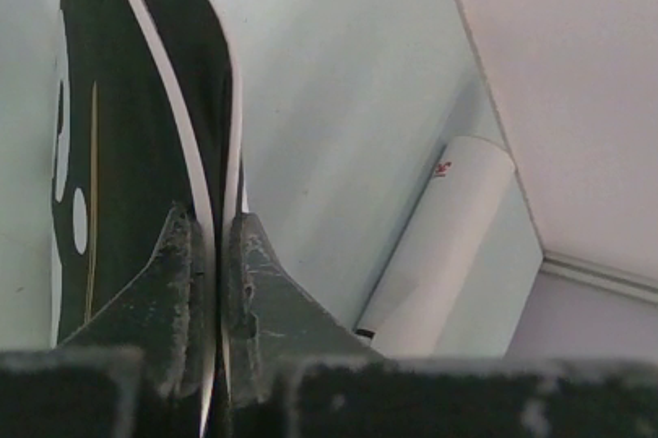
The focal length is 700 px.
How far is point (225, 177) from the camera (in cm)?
13.6
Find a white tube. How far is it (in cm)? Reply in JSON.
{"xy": [416, 294], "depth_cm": 58.0}
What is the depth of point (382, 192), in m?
0.597
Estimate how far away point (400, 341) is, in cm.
56.5
